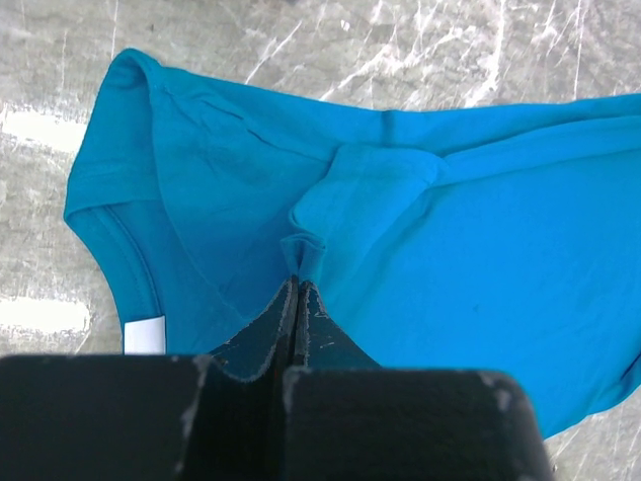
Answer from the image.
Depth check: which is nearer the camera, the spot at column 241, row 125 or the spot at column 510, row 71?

spot at column 241, row 125

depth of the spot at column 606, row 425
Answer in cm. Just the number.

47.6

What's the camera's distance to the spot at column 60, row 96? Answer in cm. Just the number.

21.0

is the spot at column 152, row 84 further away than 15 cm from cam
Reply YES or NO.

YES

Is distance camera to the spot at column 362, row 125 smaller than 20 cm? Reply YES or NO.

NO

